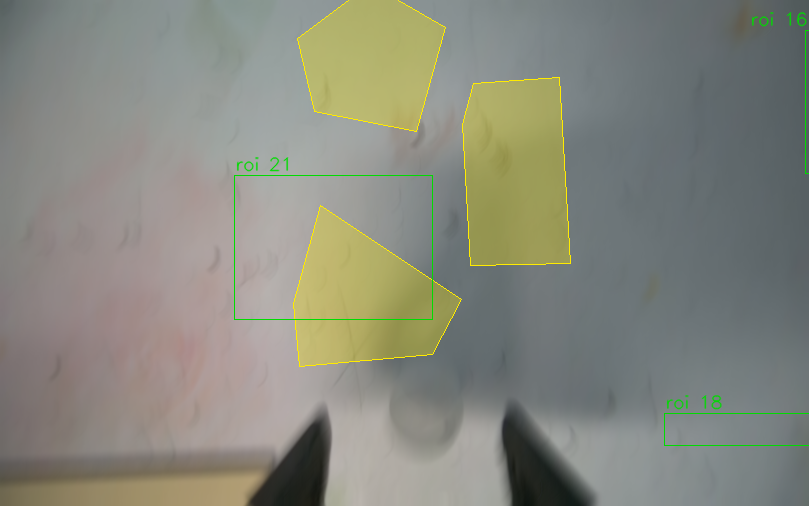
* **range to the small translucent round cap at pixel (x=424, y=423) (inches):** 4.7
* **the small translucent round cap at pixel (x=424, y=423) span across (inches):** 1.2
